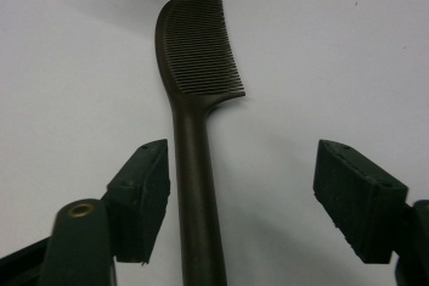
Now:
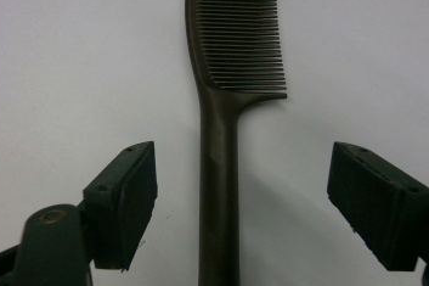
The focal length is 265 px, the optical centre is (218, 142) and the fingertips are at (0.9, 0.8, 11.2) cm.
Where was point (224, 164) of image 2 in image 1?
[198, 165]
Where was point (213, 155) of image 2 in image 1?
[187, 156]
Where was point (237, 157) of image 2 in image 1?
[209, 157]
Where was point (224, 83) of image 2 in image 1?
[189, 89]
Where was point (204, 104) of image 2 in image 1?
[175, 108]
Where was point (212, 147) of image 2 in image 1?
[185, 149]
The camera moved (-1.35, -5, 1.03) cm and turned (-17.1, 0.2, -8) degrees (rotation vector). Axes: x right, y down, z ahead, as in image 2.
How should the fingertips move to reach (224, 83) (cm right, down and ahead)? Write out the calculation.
In image 1: (189, 89)
Lens distortion: small
With the camera's turn undone = (189, 89) rotated by (17.1, -0.2, 8) degrees = (199, -5)
Parallax in y = -5 - 83 = -88 px
Pixels from centre = -5 - 142 = -147 px
Depth = (focal length * move down - pixels from centre * move ahead) / parallax = (265 * (-5) - (-147) * 1.03) / (-88) = (-1325 - (-151.41)) / (-88) = -1173.59 / (-88) = 13.3 cm
Right of the camera = (x - centre x) * depth / focal length = (224 - 218) * 13.3 / 265 = 0.3 cm
Down from the camera = (y - centre y) * depth / focal length = (83 - 142) * 13.3 / 265 = -3.0 cm
From the fingertips = (right, down, depth) - fingertips = (0.3, -3.0, 13.3) - (0.9, 0.8, 11.2) = (-0.6, -3.8, 2.1) cm
Would the fingertips close on that exact spot? no
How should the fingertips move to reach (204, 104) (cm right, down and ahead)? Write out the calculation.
In image 1: (175, 108)
Lens distortion: small
With the camera's turn undone = (175, 108) rotated by (17.1, -0.2, 8) degrees = (182, 15)
Parallax in y = 15 - 104 = -89 px
Pixels from centre = 15 - 142 = -127 px
Depth = (focal length * move down - pixels from centre * move ahead) / parallax = (265 * (-5) - (-127) * 1.03) / (-89) = (-1325 - (-130.81)) / (-89) = -1194.19 / (-89) = 13.4 cm
Right of the camera = (x - centre x) * depth / focal length = (204 - 218) * 13.4 / 265 = -0.7 cm
Down from the camera = (y - centre y) * depth / focal length = (104 - 142) * 13.4 / 265 = -1.9 cm
From the fingertips = (right, down, depth) - fingertips = (-0.7, -1.9, 13.4) - (0.9, 0.8, 11.2) = (-1.6, -2.7, 2.2) cm
Would the fingertips close on that exact spot? no
